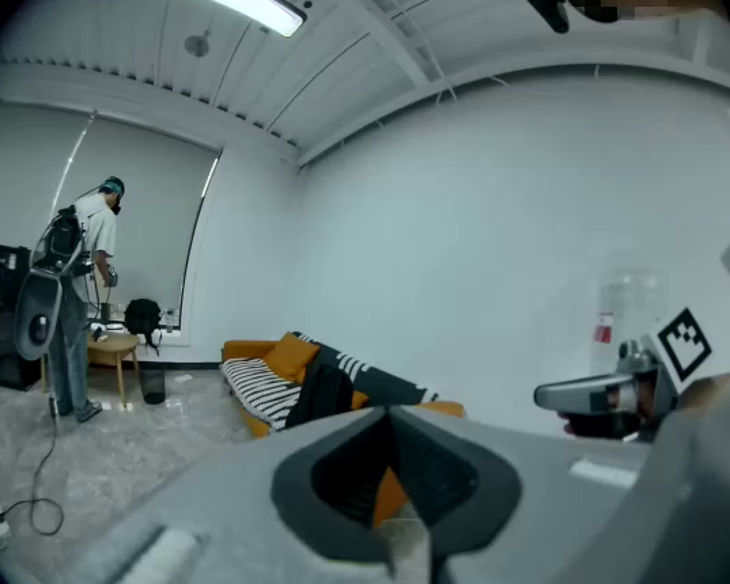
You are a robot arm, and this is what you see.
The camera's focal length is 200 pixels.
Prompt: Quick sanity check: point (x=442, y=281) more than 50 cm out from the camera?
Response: yes

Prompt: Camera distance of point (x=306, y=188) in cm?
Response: 240 cm

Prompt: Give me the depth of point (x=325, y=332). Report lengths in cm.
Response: 167 cm

